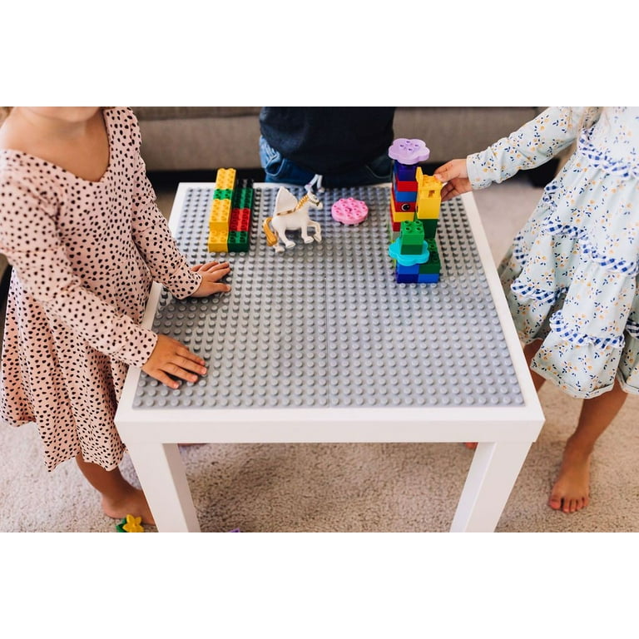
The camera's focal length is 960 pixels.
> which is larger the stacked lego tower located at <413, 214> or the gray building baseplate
gray building baseplate
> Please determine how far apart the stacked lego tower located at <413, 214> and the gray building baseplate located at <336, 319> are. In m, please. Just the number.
0.24
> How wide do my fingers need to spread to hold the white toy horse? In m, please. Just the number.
0.09
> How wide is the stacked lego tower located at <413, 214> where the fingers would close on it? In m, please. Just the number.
0.08
